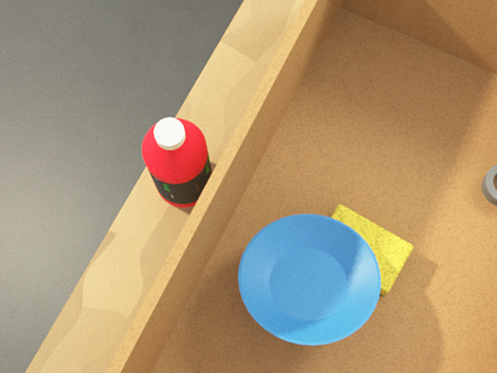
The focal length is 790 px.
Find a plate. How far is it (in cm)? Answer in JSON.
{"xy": [309, 279], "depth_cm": 86.3}
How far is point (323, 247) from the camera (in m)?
0.880
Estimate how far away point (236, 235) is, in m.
0.923
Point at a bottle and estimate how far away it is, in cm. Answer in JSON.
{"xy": [177, 161], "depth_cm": 81.4}
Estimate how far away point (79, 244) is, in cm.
172.7
